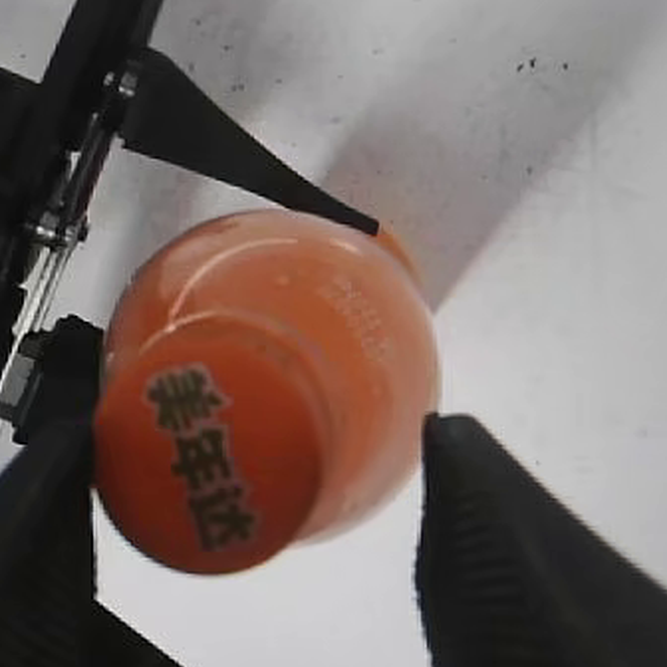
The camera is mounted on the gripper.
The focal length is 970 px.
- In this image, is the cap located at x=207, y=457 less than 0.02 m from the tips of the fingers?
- Yes.
